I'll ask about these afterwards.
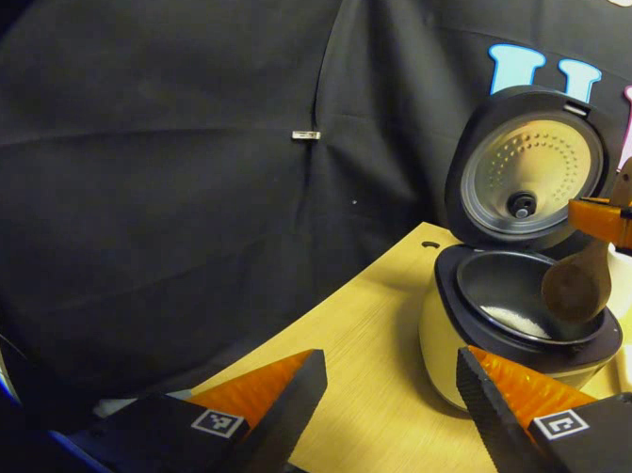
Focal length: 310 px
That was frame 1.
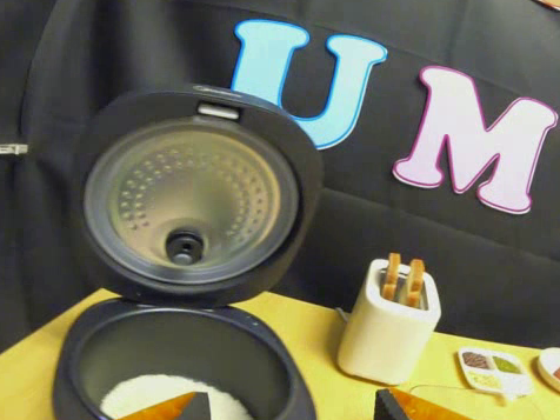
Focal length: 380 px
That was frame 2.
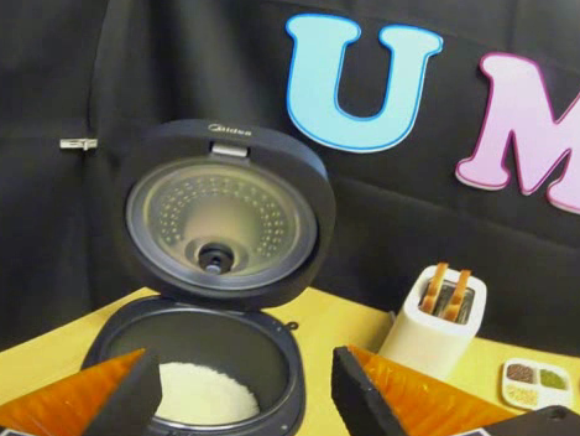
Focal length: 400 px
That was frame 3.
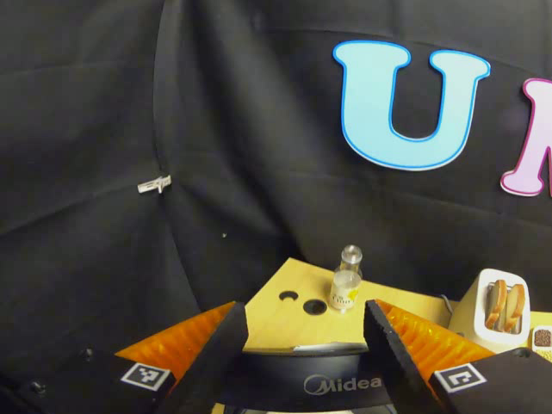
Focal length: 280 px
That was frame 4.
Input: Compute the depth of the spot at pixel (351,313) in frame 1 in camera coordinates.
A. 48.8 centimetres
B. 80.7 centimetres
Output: A
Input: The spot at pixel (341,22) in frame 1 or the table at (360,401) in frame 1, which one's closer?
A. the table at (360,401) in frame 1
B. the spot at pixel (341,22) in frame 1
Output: A
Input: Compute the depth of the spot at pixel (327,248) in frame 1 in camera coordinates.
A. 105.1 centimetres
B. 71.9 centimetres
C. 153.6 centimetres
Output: A
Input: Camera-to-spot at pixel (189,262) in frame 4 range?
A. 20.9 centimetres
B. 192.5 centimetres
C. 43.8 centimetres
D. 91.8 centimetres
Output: D
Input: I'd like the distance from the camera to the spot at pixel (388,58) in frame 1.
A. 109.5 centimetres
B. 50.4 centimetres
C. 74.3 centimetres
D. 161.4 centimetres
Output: C
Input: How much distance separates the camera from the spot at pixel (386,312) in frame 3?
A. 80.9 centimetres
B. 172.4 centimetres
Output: A
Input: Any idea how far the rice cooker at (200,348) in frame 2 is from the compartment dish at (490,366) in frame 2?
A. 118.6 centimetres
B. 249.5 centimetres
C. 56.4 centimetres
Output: C
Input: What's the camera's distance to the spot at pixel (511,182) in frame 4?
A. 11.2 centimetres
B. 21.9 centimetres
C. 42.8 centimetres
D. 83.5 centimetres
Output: C
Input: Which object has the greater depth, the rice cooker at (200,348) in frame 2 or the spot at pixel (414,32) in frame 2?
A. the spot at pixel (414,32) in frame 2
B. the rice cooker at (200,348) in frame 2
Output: A
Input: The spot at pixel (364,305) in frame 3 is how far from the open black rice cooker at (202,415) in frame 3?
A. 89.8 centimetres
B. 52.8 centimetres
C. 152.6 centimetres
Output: B
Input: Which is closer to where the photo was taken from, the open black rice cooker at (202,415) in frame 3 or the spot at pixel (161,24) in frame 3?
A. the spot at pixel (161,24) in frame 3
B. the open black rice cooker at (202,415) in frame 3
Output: B
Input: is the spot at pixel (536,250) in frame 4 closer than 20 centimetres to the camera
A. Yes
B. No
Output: B
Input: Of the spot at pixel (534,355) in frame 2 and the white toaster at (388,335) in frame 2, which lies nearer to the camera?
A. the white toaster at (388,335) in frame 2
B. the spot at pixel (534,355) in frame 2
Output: A
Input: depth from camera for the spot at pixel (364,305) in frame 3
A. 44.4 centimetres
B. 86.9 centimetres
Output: B
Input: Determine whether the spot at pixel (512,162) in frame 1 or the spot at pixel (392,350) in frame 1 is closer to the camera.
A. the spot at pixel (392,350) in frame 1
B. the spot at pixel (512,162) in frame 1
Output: B
